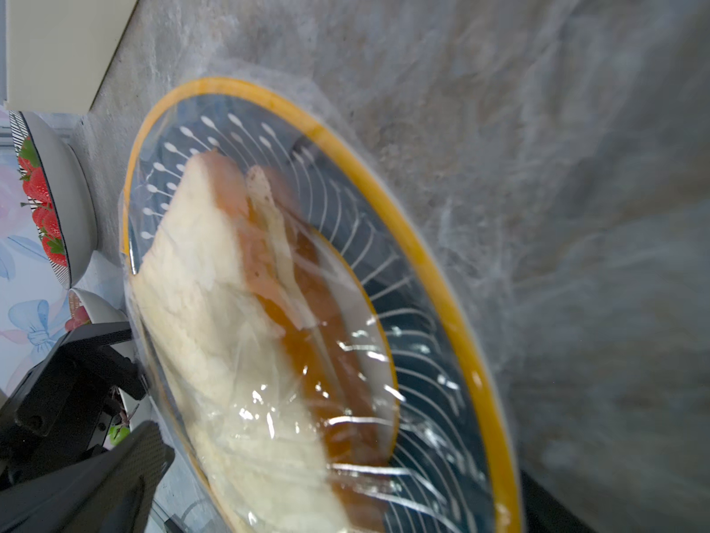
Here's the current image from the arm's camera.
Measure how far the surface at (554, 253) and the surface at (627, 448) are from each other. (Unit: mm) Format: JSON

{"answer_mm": 48}

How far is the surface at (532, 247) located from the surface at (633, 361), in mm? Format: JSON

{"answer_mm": 31}

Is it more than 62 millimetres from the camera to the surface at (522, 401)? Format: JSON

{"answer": true}

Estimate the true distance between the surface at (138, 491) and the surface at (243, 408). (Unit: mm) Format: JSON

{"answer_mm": 37}

